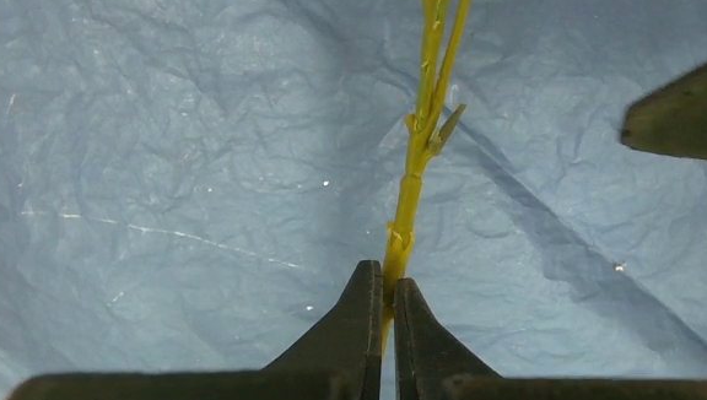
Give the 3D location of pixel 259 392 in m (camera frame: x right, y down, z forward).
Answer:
(-0.006, 0.012, 0.034)

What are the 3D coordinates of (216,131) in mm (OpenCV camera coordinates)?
(-61, -30, 245)

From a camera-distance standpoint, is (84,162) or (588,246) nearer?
(84,162)

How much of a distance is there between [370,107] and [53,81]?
13.4cm

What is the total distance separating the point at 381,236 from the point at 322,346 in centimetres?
18.1

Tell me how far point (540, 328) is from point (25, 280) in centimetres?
26.8

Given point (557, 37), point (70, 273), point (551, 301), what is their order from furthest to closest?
point (551, 301), point (70, 273), point (557, 37)

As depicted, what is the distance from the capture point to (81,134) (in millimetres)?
241

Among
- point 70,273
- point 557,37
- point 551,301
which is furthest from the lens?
point 551,301

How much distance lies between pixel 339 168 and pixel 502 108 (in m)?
0.08

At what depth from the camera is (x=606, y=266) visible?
0.28m

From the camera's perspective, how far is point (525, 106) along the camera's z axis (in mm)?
245

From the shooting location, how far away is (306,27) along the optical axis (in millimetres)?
231

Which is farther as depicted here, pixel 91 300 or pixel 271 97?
pixel 91 300

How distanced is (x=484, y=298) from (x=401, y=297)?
0.18m

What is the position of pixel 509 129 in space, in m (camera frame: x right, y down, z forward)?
(0.075, -0.034, 0.249)

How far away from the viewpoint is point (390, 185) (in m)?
0.26

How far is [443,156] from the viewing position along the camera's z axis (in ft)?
0.83

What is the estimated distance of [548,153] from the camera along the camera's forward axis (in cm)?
25.4

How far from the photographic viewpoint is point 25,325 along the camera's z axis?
0.900 ft

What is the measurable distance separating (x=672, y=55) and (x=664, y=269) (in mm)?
123

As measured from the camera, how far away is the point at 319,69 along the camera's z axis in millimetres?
238
